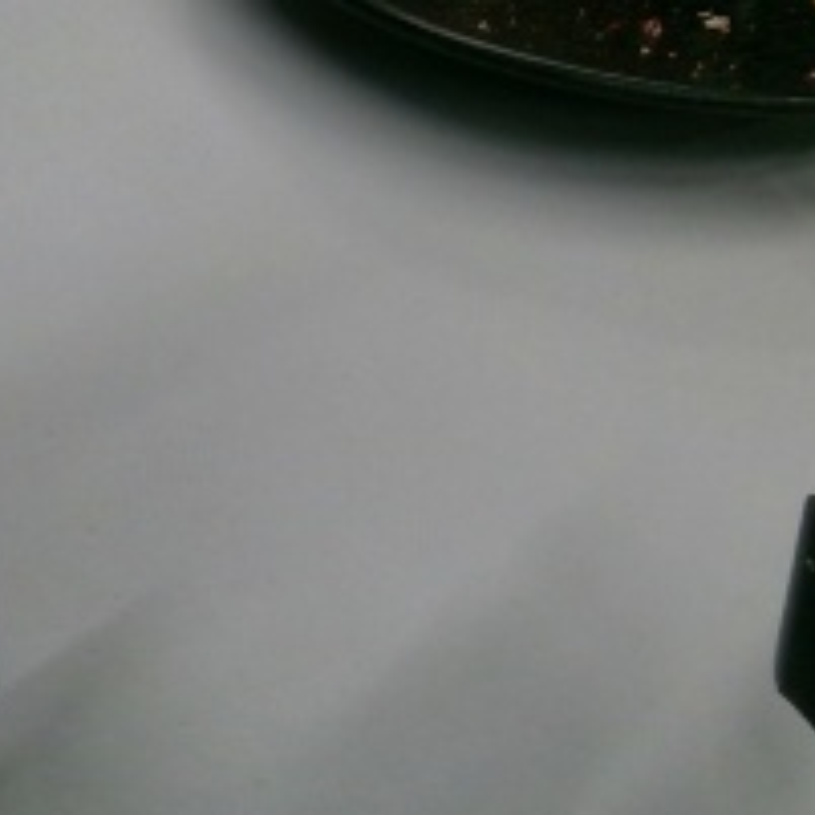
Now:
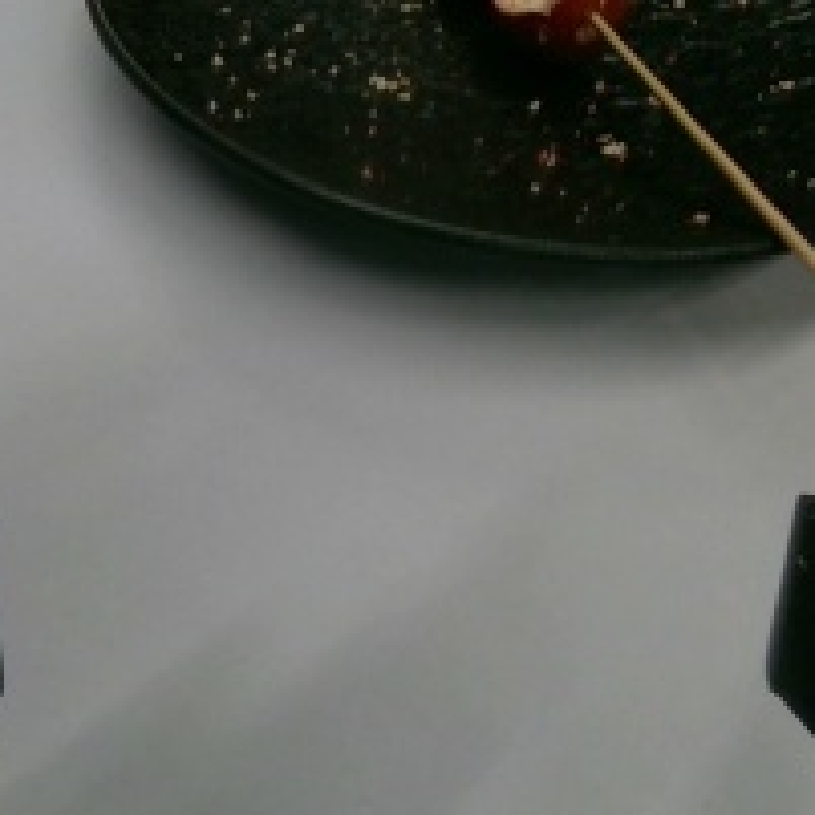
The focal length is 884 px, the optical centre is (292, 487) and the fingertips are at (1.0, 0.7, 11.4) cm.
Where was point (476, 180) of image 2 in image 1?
[584, 38]
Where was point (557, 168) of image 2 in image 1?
[663, 37]
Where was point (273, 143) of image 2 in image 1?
out of view
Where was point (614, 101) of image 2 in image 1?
out of view
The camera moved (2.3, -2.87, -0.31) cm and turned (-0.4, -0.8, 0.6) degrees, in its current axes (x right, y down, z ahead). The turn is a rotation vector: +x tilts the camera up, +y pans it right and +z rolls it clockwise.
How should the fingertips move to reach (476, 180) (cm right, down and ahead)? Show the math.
In image 1: (584, 38)
Lens distortion: small
Without the rotation = (584, 38) rotated by (0.4, 0.8, -0.6) degrees = (594, 25)
Disparity in y = 25 − 180 = -155 px
Pixels from centre = 25 − 487 = -462 px
Depth = (focal length × move down − pixels from centre × move ahead) ÷ disparity = (884 × (-2.87) − (-462) × (-0.31)) ÷ (-155) = (-2537.08 − 143.22) ÷ (-155) = -2680.3 ÷ (-155) = 17.3 cm
Right of the camera = (x − centre x) × depth ÷ focal length = (476 − 292) × 17.3 ÷ 884 = 3.6 cm
Down from the camera = (y − centre y) × depth ÷ focal length = (180 − 487) × 17.3 ÷ 884 = -6.0 cm
Offset = (right, down, depth) − fingertips = (3.6, -6.0, 17.3) − (1.0, 0.7, 11.4) = (2.6, -6.7, 5.9) cm
Would closing now pinch that exact spot? no
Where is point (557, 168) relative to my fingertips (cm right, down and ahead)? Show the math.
In image 1: (663, 37)
Lens distortion: small
Without the rotation = (663, 37) rotated by (0.4, 0.8, -0.6) degrees = (674, 23)
Disparity in y = 23 − 168 = -145 px
Pixels from centre = 23 − 487 = -464 px
Depth = (focal length × move down − pixels from centre × move ahead) ÷ disparity = (884 × (-2.87) − (-464) × (-0.31)) ÷ (-145) = (-2537.08 − 143.84) ÷ (-145) = -2680.92 ÷ (-145) = 18.5 cm
Right of the camera = (x − centre x) × depth ÷ focal length = (557 − 292) × 18.5 ÷ 884 = 5.5 cm
Down from the camera = (y − centre y) × depth ÷ focal length = (168 − 487) × 18.5 ÷ 884 = -6.7 cm
Offset = (right, down, depth) − fingertips = (5.5, -6.7, 18.5) − (1.0, 0.7, 11.4) = (4.5, -7.4, 7.1) cm
Would closing now pinch that exact spot? no
